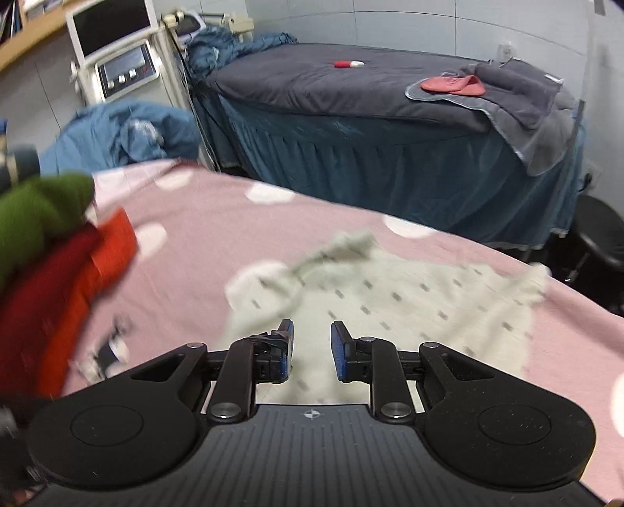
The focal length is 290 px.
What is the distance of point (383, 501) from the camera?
0.032 m

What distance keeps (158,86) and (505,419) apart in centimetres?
105.9

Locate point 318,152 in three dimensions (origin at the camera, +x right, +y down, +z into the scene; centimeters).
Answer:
(0.8, -32.5, 86.1)

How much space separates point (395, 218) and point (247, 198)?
7.55 inches

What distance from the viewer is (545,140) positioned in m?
0.374

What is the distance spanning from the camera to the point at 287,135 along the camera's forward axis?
923mm

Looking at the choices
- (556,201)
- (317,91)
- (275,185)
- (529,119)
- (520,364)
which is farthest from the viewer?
(275,185)

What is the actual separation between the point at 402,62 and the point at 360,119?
378 mm

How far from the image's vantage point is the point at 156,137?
1.652 ft

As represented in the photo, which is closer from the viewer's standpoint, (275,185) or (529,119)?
(529,119)

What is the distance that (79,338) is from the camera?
0.807ft

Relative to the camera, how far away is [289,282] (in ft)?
0.863

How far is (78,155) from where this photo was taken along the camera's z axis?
442 millimetres

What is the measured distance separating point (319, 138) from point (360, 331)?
0.721 metres

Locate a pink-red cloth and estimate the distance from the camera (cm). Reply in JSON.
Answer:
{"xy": [452, 85], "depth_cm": 45.4}

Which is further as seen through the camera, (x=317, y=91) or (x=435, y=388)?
(x=317, y=91)

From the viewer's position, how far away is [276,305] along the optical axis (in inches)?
9.74

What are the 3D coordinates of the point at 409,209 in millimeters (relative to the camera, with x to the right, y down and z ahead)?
(242, -122, 713)
